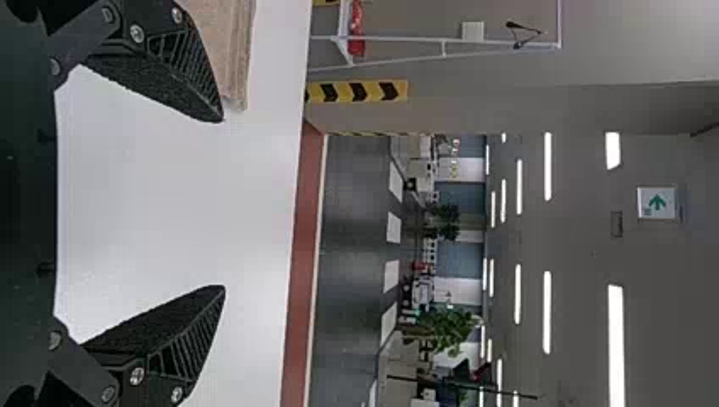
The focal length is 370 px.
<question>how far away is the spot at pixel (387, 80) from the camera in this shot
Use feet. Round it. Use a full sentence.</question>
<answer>The z-distance from the camera to the spot at pixel (387, 80) is 7 ft.</answer>
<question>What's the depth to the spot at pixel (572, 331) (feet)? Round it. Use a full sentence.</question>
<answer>The distance from the camera to the spot at pixel (572, 331) comes out to 15 ft.</answer>
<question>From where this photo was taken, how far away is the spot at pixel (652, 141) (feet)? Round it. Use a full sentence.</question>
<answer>The estimated depth of the spot at pixel (652, 141) from the camera is 10 ft.</answer>
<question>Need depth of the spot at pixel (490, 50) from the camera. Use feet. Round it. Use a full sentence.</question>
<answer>From the viewpoint of this photo, the spot at pixel (490, 50) is 7 ft away.</answer>
